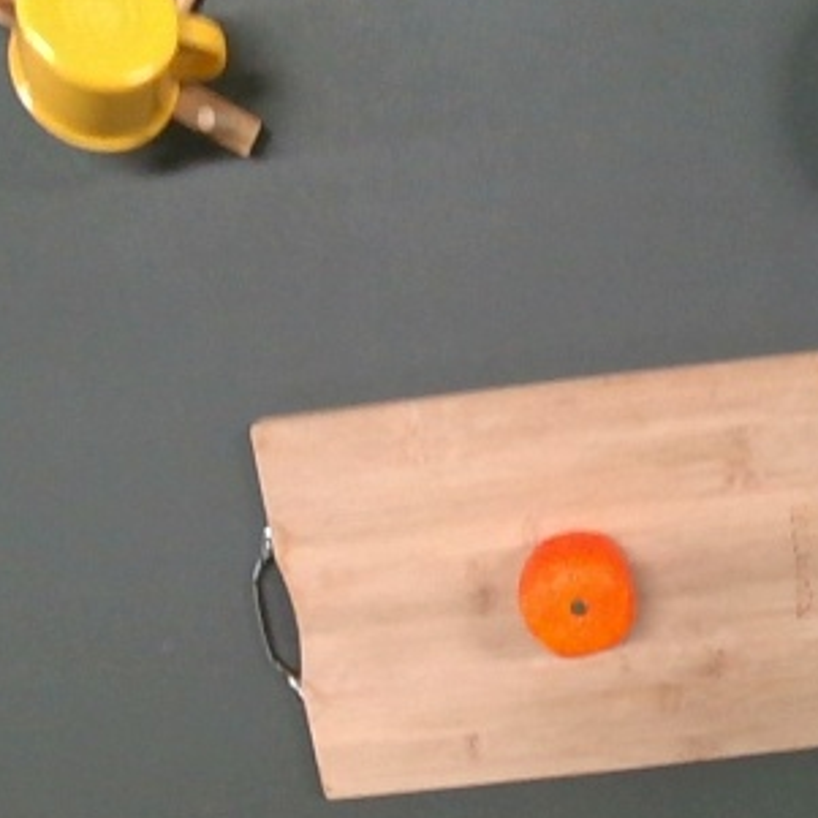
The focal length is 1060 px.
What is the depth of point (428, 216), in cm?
57.6
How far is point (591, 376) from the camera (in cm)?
59.9
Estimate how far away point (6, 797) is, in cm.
67.1
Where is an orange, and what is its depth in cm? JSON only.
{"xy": [577, 588], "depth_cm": 55.9}
